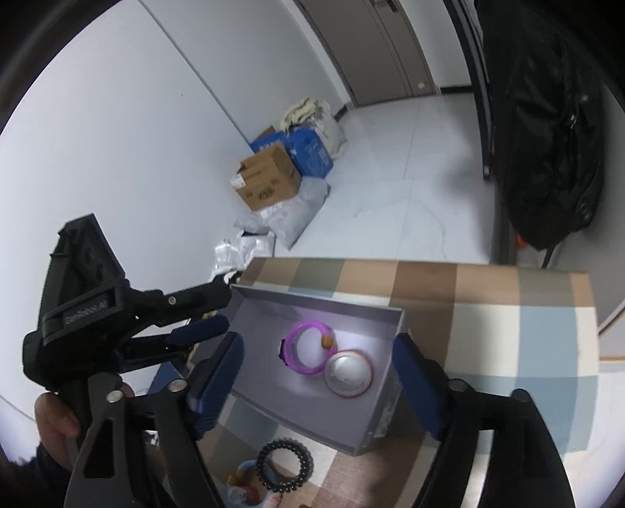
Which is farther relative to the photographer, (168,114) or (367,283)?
(168,114)

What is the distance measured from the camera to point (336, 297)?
0.836 ft

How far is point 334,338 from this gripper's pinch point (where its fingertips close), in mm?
95

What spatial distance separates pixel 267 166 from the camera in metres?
0.949

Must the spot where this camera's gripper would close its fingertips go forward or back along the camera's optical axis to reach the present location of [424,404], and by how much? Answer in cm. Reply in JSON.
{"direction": "back", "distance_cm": 6.4}

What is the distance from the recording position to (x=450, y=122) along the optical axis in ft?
3.792

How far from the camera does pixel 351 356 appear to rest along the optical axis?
203 millimetres

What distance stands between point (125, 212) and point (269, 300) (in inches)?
34.79

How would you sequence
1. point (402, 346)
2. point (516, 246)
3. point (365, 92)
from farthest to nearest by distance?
1. point (365, 92)
2. point (516, 246)
3. point (402, 346)

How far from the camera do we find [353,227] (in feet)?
3.143

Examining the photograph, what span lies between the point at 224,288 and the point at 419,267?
0.182m

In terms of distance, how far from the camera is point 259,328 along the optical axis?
0.886 feet

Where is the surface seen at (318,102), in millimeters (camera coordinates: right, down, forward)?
(-4, -996, 1173)

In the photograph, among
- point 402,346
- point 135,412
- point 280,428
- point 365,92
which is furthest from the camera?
point 365,92

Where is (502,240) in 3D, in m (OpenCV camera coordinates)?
(0.567, -0.097, 0.585)

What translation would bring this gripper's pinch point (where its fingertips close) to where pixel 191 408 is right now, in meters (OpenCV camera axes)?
(-0.041, 0.006, -0.070)

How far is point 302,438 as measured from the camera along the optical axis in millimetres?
174

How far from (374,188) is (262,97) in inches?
36.52

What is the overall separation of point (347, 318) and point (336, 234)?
807mm

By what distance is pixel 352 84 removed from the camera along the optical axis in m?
1.800

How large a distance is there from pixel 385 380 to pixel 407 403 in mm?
60

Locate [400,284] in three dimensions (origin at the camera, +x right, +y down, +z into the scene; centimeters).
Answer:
(8.0, 1.3, 22.7)

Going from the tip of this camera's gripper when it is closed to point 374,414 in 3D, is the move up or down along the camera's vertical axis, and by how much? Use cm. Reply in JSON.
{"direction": "down", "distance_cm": 4.5}

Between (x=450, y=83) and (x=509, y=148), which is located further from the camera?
(x=450, y=83)

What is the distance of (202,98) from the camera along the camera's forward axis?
86.1 cm

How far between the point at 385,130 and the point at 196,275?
1470 millimetres
